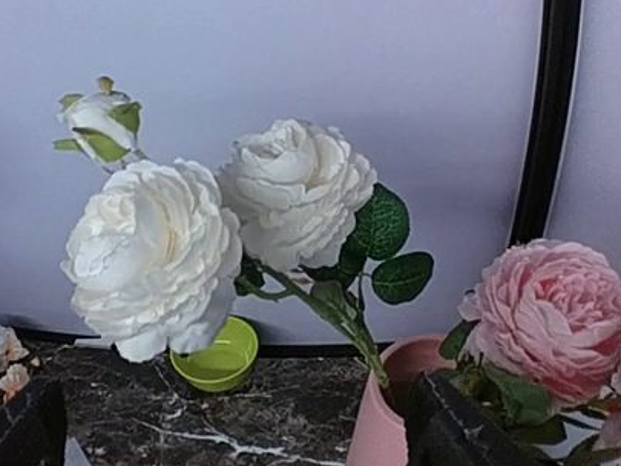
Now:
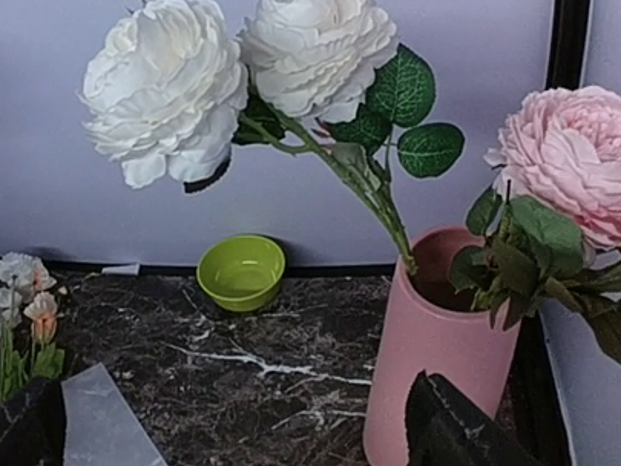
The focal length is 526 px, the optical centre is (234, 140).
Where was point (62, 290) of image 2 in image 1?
[34, 361]
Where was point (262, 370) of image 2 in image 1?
[235, 450]
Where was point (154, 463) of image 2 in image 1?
out of view
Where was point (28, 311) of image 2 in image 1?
[1, 383]
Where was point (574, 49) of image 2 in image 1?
[551, 143]
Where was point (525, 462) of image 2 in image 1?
on the gripper
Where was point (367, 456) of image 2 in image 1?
out of view
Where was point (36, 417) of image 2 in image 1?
on the gripper
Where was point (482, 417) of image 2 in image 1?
on the gripper
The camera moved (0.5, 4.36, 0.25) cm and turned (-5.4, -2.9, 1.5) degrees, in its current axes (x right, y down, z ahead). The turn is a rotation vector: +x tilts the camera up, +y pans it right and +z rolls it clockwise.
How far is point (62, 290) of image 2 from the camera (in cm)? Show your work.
Match in image 1: (34, 361)
Lens distortion: too large to triangulate
Estimated depth ≈ 71.8 cm
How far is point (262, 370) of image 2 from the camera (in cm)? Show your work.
Match in image 1: (235, 450)
Lens distortion: too large to triangulate
Estimated depth ≈ 57.2 cm
